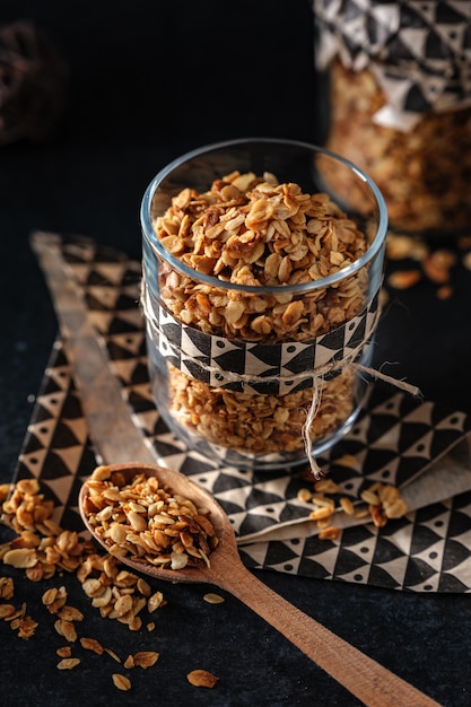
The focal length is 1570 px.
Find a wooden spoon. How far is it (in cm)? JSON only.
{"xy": [269, 601], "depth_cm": 56.1}
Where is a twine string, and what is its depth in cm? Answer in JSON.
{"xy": [295, 378], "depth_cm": 56.3}
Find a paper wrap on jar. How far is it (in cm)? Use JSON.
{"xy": [256, 355], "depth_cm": 55.5}
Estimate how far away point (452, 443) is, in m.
0.614
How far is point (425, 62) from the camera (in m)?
0.650
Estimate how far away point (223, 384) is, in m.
0.567
